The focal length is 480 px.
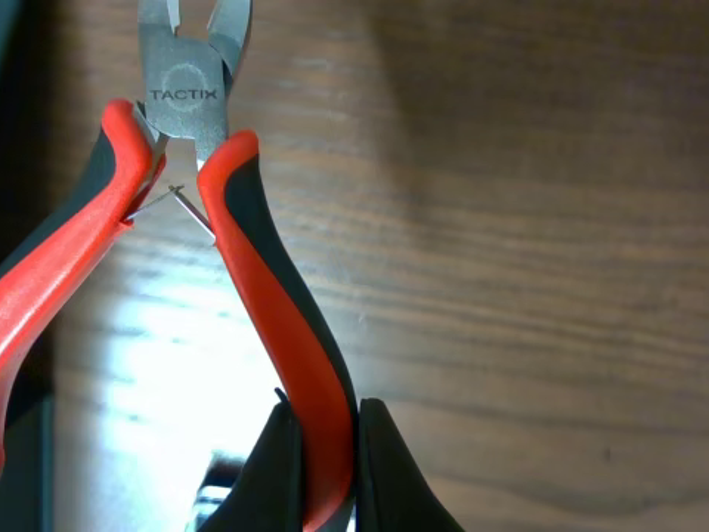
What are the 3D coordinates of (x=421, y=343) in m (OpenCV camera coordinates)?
(0.023, 0.027, 0.168)

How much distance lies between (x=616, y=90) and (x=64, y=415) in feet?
0.725

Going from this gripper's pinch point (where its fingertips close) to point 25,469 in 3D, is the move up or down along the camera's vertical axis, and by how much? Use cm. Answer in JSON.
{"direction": "down", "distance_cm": 3.9}

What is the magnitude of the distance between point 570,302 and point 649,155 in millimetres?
50

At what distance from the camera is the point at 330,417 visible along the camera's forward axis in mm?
82

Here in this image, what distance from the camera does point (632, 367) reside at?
171mm

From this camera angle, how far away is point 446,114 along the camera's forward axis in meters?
0.147

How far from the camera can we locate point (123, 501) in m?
0.189

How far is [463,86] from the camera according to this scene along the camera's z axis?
14.4cm

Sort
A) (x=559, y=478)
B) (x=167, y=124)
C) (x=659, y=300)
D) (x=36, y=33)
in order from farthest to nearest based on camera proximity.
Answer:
(x=559, y=478), (x=659, y=300), (x=36, y=33), (x=167, y=124)

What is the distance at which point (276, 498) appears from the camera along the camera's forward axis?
60 millimetres

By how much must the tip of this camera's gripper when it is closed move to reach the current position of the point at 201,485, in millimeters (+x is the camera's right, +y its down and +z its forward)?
(-54, 53, 92)

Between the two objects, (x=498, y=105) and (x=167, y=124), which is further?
(x=498, y=105)

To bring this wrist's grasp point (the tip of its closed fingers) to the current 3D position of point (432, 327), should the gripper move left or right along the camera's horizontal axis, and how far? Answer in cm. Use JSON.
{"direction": "right", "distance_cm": 3.3}

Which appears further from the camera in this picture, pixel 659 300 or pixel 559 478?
pixel 559 478

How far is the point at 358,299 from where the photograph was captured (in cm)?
16.3

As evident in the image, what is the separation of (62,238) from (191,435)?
0.406 ft

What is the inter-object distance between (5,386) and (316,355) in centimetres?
5.9

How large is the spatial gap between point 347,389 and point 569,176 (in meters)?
0.106

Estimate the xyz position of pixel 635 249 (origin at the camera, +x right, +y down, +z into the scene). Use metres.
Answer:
(0.090, -0.005, 0.159)

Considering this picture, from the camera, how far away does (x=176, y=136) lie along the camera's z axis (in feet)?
0.255

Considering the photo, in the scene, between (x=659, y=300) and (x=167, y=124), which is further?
(x=659, y=300)

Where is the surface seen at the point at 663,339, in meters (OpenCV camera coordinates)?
(0.104, 0.025, 0.168)

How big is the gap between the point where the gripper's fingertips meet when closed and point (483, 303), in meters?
0.088

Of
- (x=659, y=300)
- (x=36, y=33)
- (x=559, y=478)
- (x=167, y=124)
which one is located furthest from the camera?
(x=559, y=478)

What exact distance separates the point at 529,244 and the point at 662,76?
6.0 centimetres

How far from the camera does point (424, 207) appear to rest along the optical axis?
155 mm
